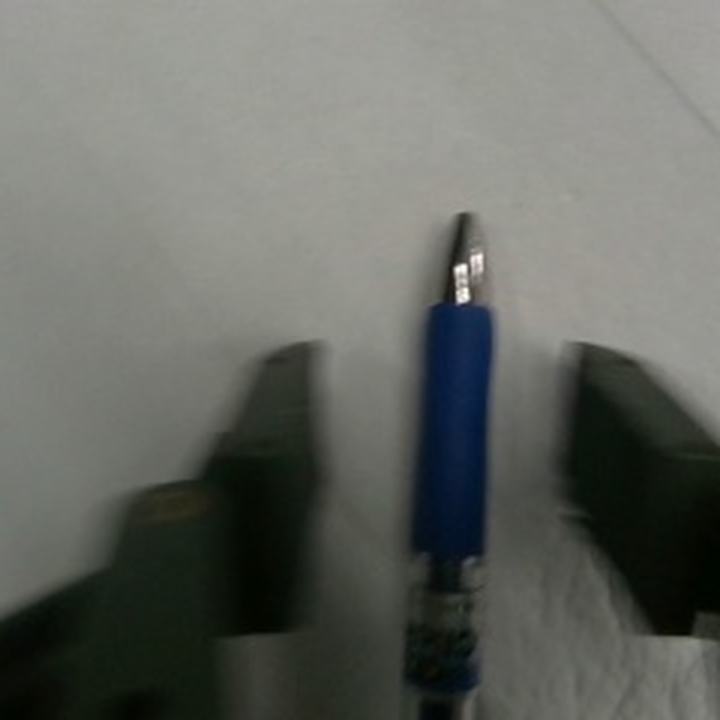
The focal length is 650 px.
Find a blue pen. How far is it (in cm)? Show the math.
Pixel: (445, 583)
Endpoints: (417, 465), (483, 468)
Apparent size = √((483 - 417)² + (468 - 465)²) = 66 px
Actual size ≈ 1.1 cm
Distance from the camera = focal length · actual size / apparent size = 650 · 1.1 / 66 = 10.8 cm
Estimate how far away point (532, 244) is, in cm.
11.5
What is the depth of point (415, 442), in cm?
11.0
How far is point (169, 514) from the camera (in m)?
0.06
